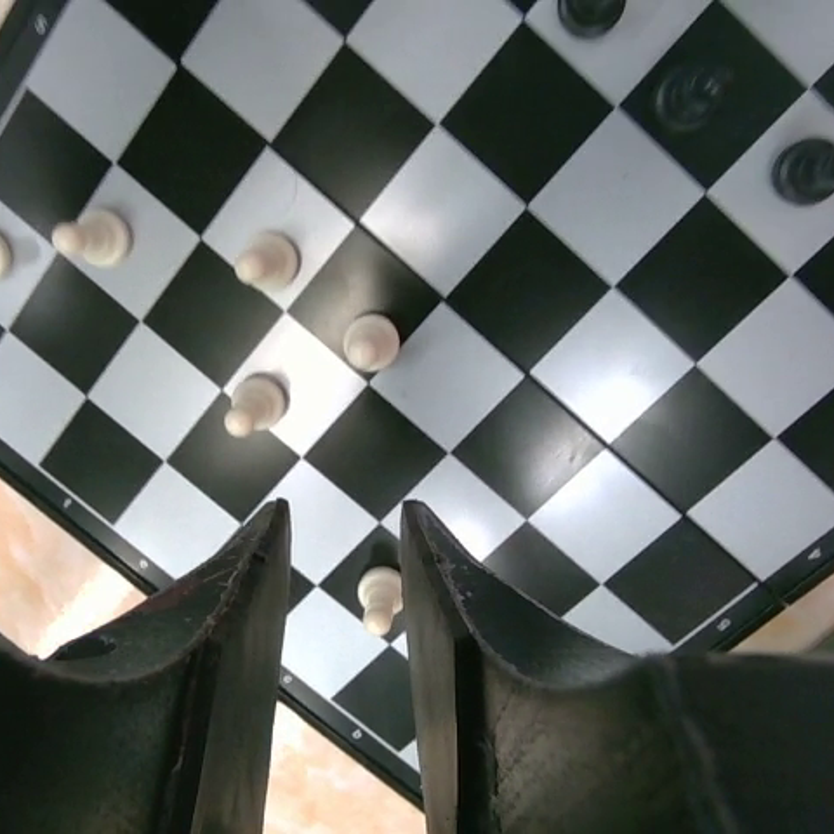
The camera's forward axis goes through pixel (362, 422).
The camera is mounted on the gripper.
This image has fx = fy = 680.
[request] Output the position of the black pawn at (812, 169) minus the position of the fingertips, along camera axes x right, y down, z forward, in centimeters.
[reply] 11.0, -8.0, 1.0
